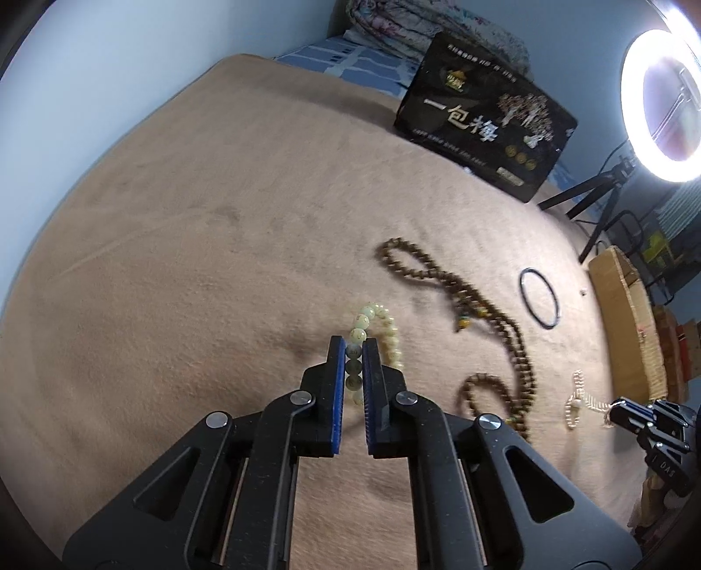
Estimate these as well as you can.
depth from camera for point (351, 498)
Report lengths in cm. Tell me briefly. Relative to the camera, point (351, 498) sits at a depth of 11.2 cm.
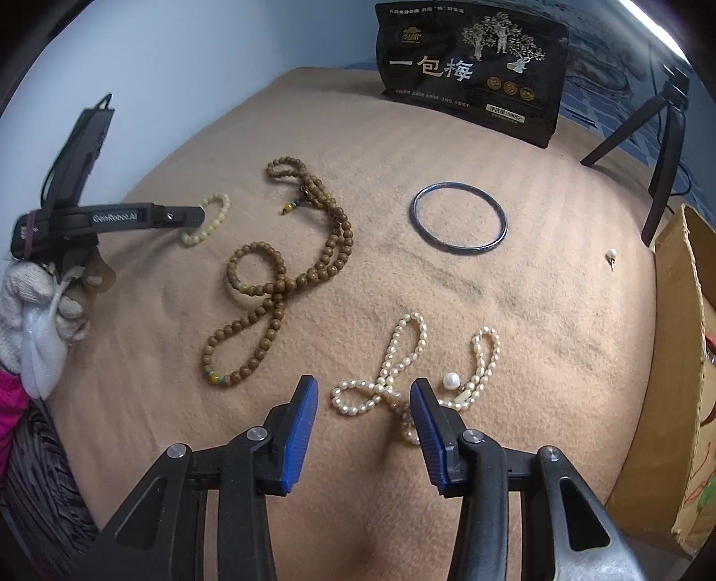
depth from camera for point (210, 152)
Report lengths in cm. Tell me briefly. Relative to the camera, point (210, 152) sits at a depth of 29.8 cm.
